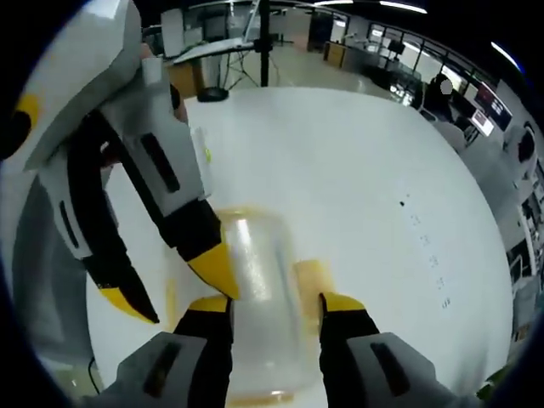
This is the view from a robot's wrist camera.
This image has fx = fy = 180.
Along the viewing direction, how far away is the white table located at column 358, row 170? 308 millimetres
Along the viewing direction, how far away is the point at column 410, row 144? 398 millimetres
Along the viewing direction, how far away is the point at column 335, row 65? 3378 millimetres
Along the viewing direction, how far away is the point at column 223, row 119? 378 millimetres
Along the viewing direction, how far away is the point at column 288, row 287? 199 millimetres
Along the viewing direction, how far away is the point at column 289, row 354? 155 millimetres
